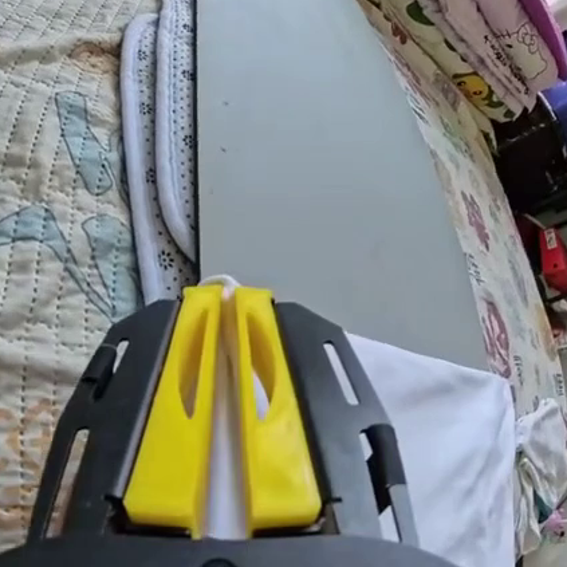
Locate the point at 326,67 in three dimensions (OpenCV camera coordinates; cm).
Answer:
(6.6, -28.9, 46.2)

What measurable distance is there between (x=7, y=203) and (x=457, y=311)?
513mm

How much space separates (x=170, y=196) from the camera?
22.1cm

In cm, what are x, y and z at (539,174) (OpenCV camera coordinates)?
(149.2, -60.6, 187.1)

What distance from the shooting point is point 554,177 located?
189.4cm

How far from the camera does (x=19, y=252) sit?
0.531 ft

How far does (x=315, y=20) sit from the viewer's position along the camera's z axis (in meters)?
0.53

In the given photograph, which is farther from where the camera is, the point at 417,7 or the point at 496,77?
the point at 496,77

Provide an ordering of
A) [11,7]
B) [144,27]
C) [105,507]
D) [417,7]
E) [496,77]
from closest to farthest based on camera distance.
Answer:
[105,507]
[11,7]
[144,27]
[417,7]
[496,77]

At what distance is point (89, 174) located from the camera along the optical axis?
20.4 cm

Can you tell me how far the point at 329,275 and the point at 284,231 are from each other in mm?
52

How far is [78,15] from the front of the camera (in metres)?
0.23

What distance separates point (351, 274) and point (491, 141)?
1.67m

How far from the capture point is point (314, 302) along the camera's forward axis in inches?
10.72

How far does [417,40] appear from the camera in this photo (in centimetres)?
112.3

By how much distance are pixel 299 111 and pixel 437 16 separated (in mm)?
1059

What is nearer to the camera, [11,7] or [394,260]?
[11,7]

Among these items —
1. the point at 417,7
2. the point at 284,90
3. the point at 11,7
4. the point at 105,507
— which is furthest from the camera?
the point at 417,7

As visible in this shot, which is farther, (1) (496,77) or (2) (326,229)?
(1) (496,77)

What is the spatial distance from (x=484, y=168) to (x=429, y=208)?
0.89 metres

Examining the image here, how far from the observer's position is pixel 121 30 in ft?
0.84

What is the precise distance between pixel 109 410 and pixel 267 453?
1.37 inches

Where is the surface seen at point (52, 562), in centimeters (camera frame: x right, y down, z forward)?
(-3.3, 4.3, 4.1)
